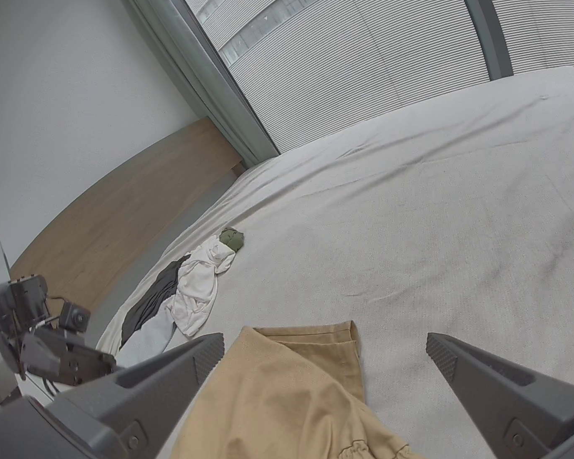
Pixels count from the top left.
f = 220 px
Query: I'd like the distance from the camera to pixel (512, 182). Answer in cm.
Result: About 20.7 cm from the camera.
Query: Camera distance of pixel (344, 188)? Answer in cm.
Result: Looks like 48.5 cm.
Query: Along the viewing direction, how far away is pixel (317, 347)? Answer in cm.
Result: 21.8 cm or so.
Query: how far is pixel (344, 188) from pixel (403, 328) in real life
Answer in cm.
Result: Estimated: 35.7 cm.
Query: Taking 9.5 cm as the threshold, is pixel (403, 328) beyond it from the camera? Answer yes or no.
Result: yes
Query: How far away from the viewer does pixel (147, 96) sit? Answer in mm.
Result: 1125 mm from the camera.
